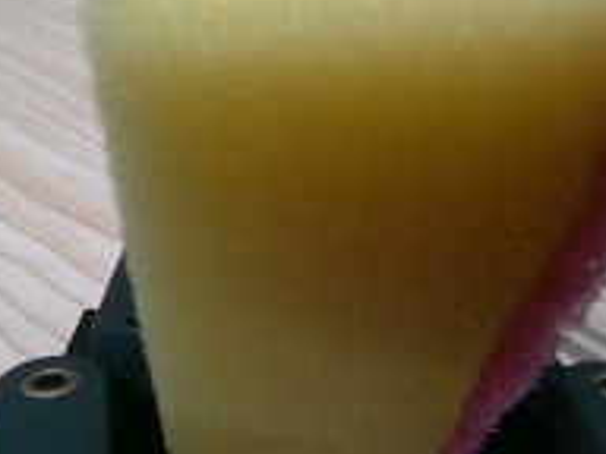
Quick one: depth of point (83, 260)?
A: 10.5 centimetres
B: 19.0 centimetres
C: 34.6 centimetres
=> B
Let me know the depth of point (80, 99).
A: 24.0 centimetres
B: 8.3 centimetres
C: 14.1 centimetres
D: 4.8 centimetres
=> A
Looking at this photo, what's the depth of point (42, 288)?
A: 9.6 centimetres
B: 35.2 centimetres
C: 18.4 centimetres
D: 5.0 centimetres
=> C
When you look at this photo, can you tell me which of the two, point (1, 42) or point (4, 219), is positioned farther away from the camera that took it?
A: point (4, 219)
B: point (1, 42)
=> B
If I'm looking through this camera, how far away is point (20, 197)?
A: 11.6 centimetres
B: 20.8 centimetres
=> B
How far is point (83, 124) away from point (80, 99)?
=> 1.5 centimetres
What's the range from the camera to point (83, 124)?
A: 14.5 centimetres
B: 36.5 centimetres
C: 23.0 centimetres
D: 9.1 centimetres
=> C
